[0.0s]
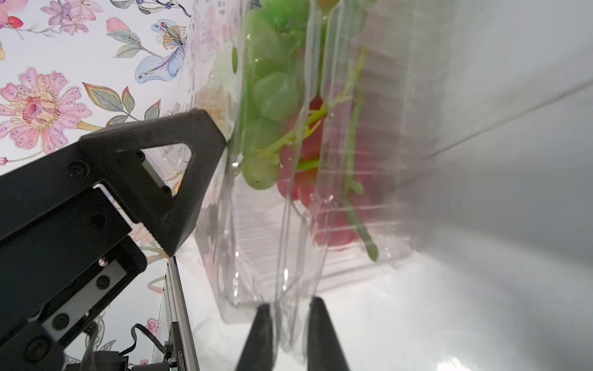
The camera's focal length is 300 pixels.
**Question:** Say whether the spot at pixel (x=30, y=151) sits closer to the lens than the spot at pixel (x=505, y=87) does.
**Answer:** no

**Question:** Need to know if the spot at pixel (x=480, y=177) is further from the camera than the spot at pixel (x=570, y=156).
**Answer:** yes

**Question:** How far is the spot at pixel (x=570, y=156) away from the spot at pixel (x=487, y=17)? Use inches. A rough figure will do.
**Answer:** 2 in

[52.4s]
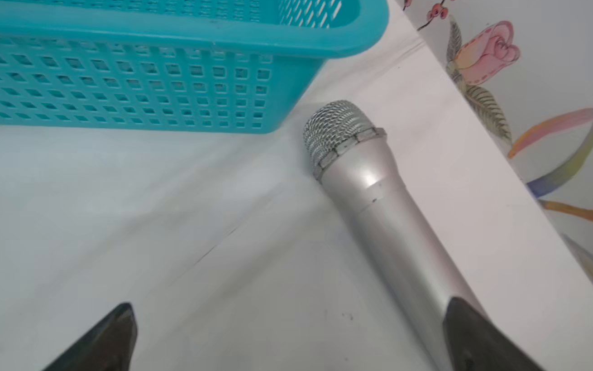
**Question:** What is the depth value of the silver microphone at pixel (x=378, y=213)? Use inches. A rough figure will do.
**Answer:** 7 in

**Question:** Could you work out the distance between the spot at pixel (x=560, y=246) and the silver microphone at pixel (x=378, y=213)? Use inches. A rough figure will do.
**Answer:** 6 in

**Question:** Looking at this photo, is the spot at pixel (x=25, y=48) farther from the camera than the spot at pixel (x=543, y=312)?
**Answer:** no

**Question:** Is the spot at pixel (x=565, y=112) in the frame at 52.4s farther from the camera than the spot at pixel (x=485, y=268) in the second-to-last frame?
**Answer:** yes

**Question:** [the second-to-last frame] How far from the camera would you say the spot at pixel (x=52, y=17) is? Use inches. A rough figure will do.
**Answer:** 21 in

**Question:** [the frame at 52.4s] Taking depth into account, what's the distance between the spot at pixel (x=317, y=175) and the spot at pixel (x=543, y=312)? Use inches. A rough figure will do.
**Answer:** 6 in

